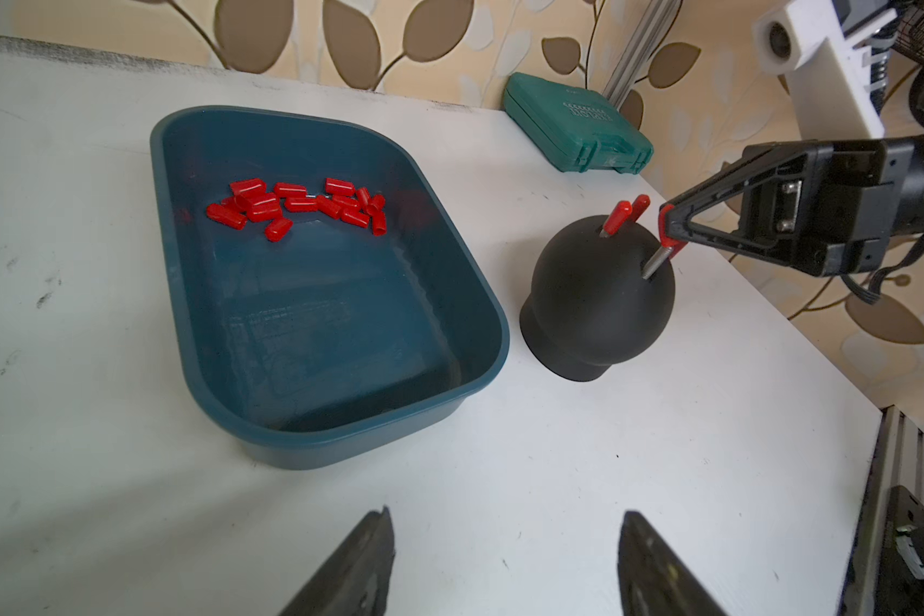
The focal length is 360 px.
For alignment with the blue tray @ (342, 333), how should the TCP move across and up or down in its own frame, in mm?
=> left: 117, then down: 35
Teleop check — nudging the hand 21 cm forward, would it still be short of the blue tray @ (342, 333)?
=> No
